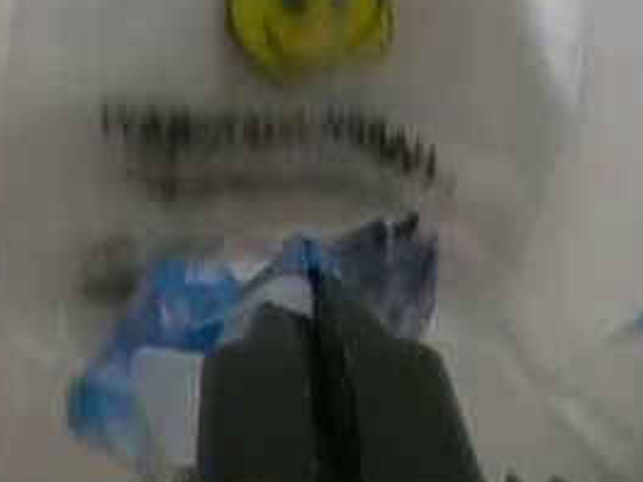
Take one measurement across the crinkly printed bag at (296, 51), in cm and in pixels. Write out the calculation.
Real size ≈ 30.1 cm
Endpoints: (1, 51), (578, 51)
Size in pixels = 578 − 1 = 577 px
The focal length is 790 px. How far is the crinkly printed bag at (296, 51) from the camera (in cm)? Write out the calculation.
Distance = focal length × real size ÷ size in pixels = 790 × 30.1 ÷ 577 = 41.2 cm
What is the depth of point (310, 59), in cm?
43.1
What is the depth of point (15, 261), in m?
0.40
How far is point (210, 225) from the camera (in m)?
0.45
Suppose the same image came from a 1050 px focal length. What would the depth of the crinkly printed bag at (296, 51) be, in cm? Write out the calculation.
Distance = focal length × real size ÷ size in pixels = 1050 × 30.1 ÷ 577 = 54.8 cm
